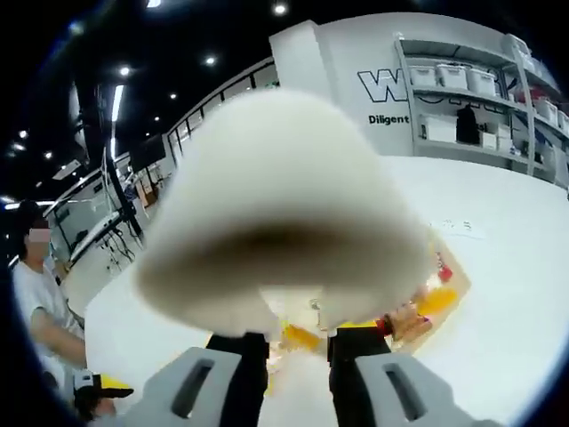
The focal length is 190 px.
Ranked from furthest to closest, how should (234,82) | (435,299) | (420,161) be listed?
(234,82) > (420,161) > (435,299)

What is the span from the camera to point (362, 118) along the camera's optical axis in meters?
2.02

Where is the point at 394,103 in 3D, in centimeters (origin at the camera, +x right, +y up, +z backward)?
(121.7, 145.3, -171.2)

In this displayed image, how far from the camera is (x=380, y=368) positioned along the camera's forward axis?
0.04 metres

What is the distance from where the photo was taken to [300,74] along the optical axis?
6.082 ft

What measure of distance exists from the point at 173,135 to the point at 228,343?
262.34 inches

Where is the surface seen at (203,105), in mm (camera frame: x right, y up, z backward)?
(-2311, 2961, -3645)

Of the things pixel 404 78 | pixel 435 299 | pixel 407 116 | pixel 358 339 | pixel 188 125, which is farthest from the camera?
pixel 188 125

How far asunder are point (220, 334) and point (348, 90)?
8.583ft

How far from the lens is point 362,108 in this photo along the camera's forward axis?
6.405 ft

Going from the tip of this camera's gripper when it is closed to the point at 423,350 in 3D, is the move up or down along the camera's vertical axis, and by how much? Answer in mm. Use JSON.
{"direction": "down", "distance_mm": 67}

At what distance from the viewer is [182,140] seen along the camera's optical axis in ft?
15.13

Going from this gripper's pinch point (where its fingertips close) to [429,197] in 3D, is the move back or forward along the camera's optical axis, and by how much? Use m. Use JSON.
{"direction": "forward", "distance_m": 0.231}

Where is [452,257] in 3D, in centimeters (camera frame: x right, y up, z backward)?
(18.5, -4.1, -15.8)

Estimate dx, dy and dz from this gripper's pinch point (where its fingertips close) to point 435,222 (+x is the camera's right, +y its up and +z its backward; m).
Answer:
(0.248, 0.055, -0.148)

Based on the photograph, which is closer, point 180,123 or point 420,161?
point 420,161

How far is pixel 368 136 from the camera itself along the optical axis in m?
2.11

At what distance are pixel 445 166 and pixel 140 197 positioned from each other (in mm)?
6069

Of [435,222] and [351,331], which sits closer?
[351,331]

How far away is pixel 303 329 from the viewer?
0.531 ft

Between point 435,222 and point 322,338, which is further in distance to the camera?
point 435,222

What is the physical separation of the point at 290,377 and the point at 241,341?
11.2cm

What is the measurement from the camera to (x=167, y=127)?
4.23m

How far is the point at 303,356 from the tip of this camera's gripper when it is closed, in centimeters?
7.9

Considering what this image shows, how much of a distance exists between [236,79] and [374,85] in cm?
277.3

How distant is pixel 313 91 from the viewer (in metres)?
1.92

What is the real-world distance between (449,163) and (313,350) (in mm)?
846
